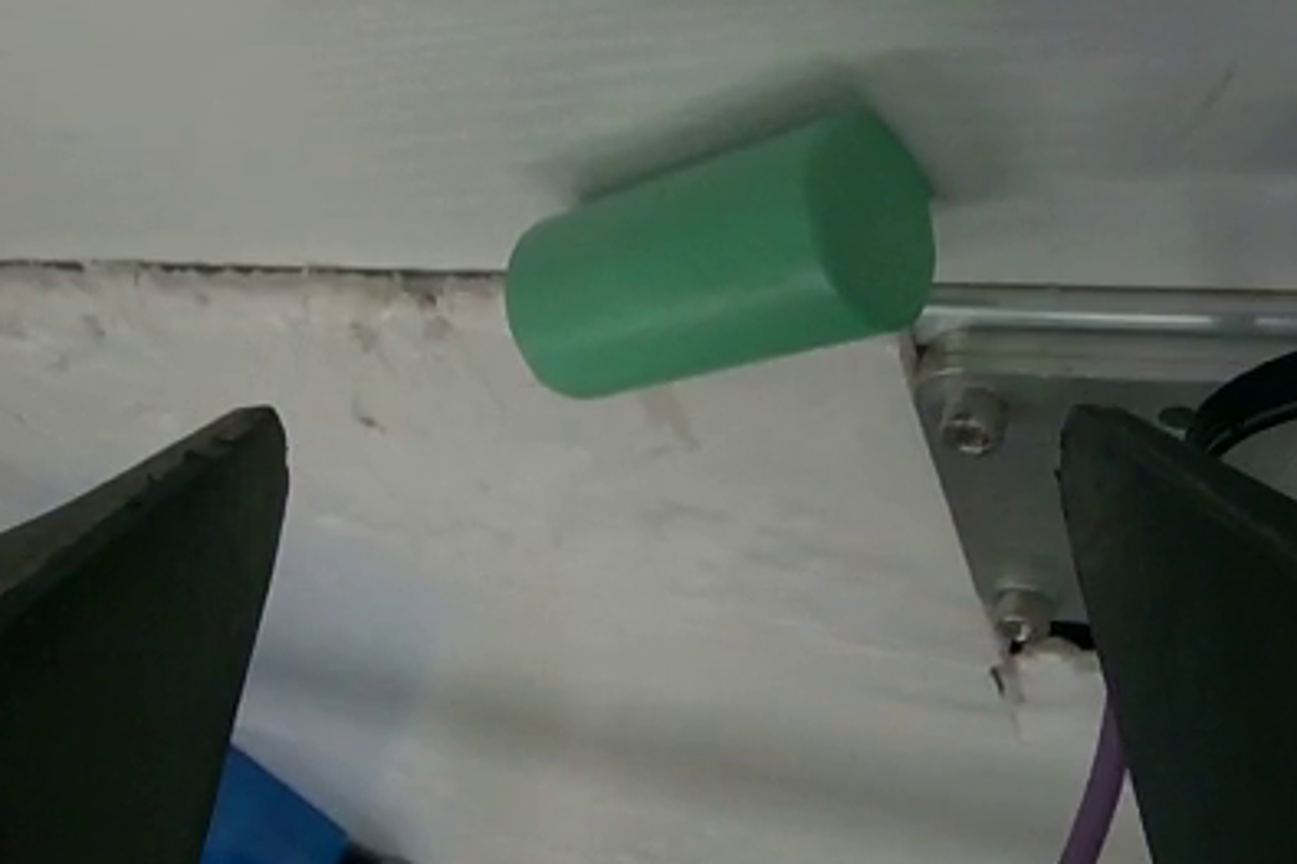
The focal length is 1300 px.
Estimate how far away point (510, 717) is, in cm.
44.4
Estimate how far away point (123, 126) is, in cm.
22.9
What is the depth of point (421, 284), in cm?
23.7
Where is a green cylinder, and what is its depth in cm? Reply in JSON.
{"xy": [786, 244], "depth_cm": 15.9}
